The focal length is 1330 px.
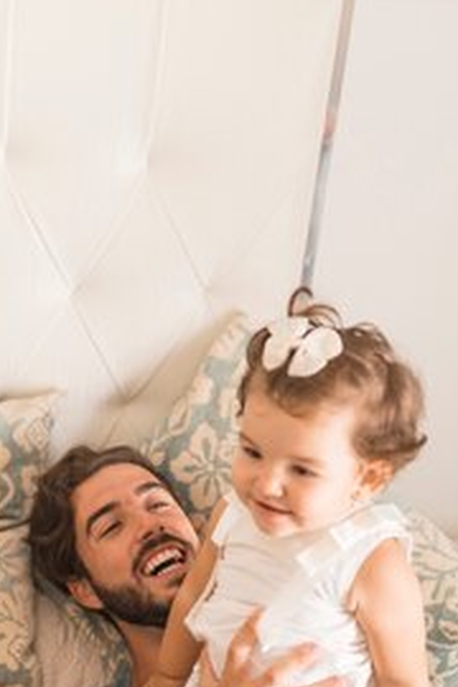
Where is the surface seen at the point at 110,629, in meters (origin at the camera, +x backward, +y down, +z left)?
(-1.81, 0.40, 0.16)

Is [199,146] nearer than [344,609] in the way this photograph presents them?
No

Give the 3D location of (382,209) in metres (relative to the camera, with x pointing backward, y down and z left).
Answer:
(-2.07, -0.20, -0.23)

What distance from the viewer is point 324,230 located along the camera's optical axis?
6.77ft

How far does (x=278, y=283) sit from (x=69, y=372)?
35cm

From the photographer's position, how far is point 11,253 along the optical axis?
199 centimetres

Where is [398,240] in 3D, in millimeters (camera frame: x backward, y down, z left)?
(-2090, -152, -254)

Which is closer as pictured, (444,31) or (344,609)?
(344,609)

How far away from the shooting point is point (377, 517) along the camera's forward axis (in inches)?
56.2

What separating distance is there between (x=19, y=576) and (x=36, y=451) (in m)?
0.22

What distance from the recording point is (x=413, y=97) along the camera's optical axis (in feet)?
6.65

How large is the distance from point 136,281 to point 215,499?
0.36 m

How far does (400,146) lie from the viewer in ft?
6.72

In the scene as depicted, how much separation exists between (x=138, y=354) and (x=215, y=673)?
70 cm

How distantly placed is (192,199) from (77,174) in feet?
0.56

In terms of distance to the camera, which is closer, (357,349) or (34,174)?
(357,349)

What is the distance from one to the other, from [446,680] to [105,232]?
81 centimetres

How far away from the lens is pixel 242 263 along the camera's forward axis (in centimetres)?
205

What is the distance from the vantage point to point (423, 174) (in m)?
2.07

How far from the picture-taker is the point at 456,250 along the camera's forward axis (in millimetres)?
2108

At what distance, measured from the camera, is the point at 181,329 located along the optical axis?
206 cm
